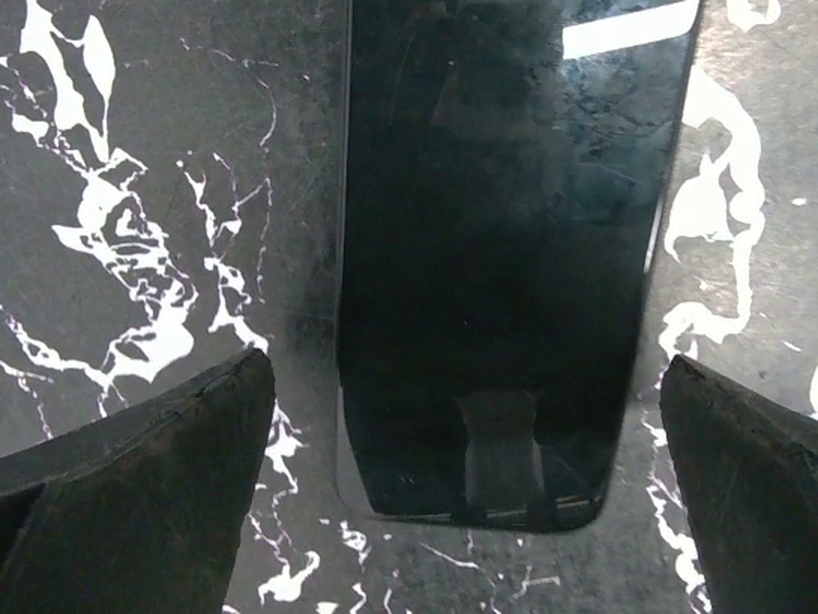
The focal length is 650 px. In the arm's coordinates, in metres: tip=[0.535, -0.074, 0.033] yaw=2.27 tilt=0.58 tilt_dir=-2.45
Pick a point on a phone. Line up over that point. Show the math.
Phone: pixel (526, 17)
Going straight down, the gripper lands at: (466, 351)
Offset right in the image ≈ 0.012 m
Offset up in the image ≈ 0.075 m
Image right, in the arm's axes = (cos(yaw), sin(yaw)) = (cos(2.27), sin(2.27)) = (-0.644, 0.765)
Image up, in the arm's axes = (-sin(yaw), cos(yaw)) = (-0.765, -0.644)
Move = offset right * image right + offset up * image up = 0.012 * (-0.644, 0.765) + 0.075 * (-0.765, -0.644) = (-0.065, -0.039) m
Target = tip + move = (0.535, -0.074) + (-0.065, -0.039) = (0.470, -0.113) m
Length of the move = sqrt((-0.065)^2 + (-0.039)^2) = 0.076 m
Lined up to begin with (within 0.02 m)? 0.076 >= 0.02, so no
